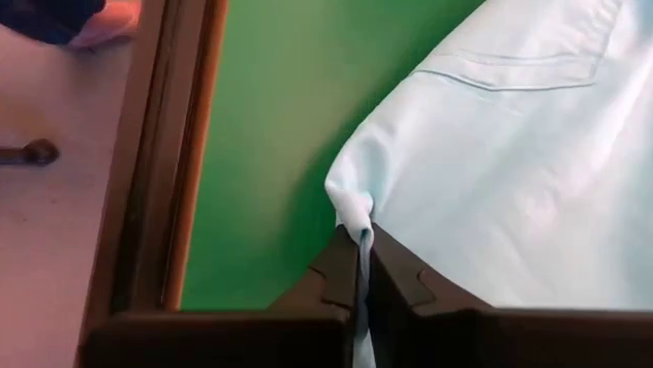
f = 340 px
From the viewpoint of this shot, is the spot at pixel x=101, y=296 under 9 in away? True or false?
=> True
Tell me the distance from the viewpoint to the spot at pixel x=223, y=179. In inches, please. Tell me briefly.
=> Its depth is about 4.6 in.
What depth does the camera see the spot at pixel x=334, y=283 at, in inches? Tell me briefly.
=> Depth: 2.5 in.
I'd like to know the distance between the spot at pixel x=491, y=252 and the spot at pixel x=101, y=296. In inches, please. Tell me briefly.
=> It comes to 5.6 in.
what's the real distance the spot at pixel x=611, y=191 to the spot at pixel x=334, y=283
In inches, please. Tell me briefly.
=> About 6.5 in.
